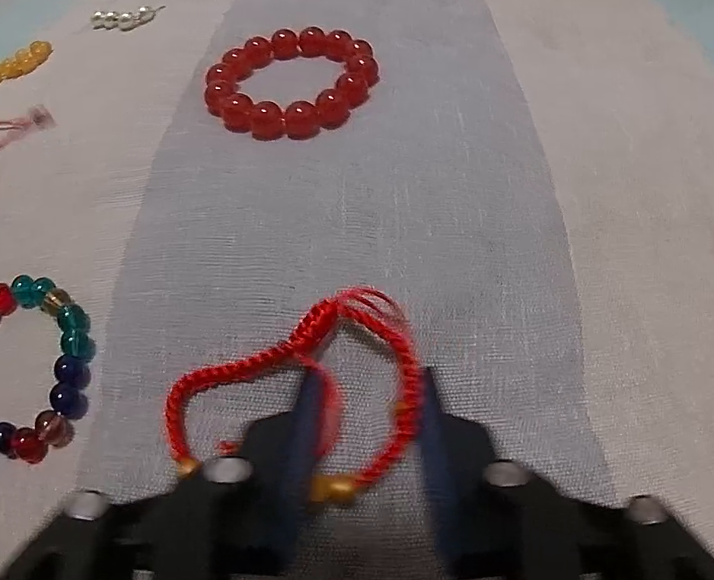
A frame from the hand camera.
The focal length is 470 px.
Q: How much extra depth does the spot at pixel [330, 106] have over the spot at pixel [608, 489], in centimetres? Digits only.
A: 7.0
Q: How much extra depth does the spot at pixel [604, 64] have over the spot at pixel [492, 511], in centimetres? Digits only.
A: 12.7
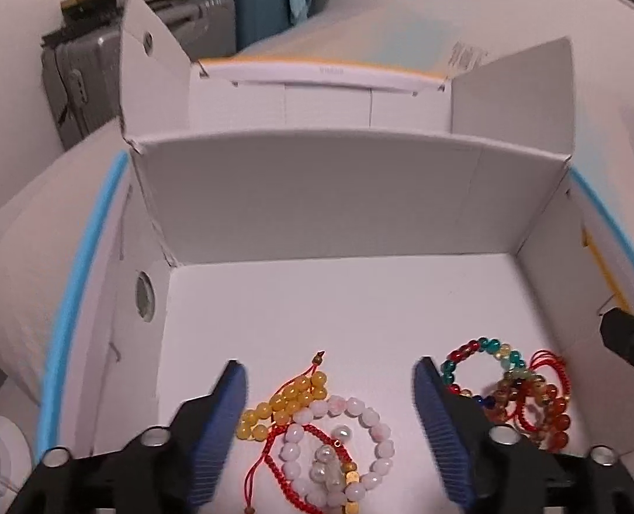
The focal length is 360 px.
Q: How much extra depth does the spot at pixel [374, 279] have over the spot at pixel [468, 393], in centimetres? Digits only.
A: 7.1
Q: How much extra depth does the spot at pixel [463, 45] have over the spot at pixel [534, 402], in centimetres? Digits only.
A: 67.9
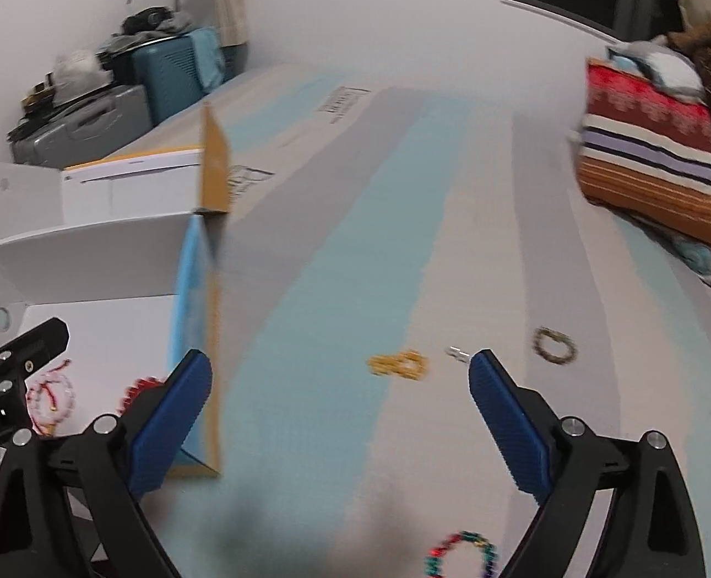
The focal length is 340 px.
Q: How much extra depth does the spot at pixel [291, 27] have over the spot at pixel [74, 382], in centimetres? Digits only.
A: 70.7
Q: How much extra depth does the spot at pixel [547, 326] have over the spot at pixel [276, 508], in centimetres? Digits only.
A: 15.5
